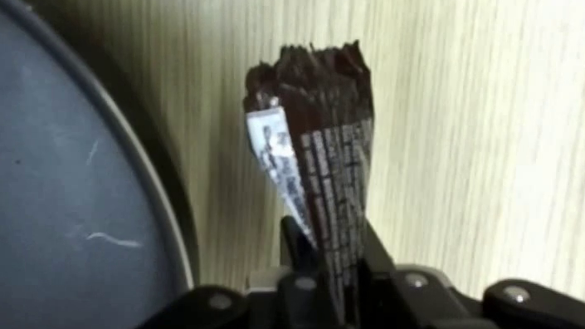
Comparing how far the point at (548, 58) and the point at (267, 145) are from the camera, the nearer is the point at (267, 145).
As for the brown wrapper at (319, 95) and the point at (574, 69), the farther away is the point at (574, 69).
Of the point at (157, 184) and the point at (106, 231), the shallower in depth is the point at (157, 184).
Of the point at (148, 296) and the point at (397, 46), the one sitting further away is the point at (148, 296).
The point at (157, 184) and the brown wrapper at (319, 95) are 72 mm apart.
